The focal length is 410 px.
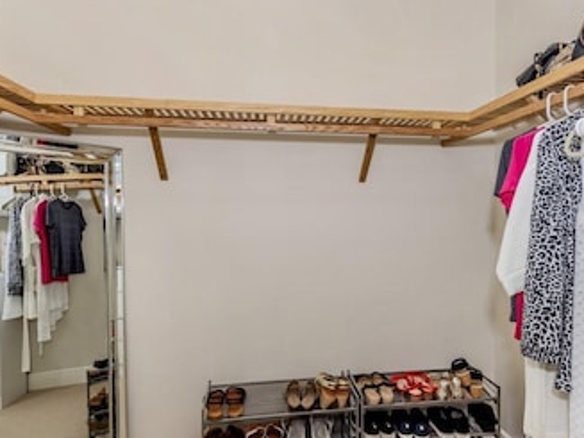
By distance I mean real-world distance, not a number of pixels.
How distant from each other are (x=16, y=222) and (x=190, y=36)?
1187 mm

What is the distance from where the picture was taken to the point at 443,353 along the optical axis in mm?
2252

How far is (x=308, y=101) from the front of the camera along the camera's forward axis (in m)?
2.16

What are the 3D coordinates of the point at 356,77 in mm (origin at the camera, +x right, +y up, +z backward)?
(338, 744, -2218)

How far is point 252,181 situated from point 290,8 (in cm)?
91

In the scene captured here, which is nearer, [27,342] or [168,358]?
[27,342]

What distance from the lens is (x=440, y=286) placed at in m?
2.26

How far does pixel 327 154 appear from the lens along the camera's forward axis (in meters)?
2.19

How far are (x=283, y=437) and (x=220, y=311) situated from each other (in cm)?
67

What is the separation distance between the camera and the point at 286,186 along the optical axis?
2.16 metres

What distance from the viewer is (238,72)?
212 centimetres

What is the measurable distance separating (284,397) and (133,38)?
1922 mm

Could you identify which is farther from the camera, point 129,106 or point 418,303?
point 418,303

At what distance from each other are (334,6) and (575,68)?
1295mm

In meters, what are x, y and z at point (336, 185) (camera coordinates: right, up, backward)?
(0.23, 0.18, -2.20)

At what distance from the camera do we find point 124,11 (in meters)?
2.05

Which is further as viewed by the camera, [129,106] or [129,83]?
[129,83]

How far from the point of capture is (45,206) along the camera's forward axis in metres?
1.79

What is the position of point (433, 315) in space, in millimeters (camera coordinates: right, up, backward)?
(776, -537, -2254)

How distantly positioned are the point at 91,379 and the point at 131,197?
0.89m

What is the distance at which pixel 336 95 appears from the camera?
2.20 metres
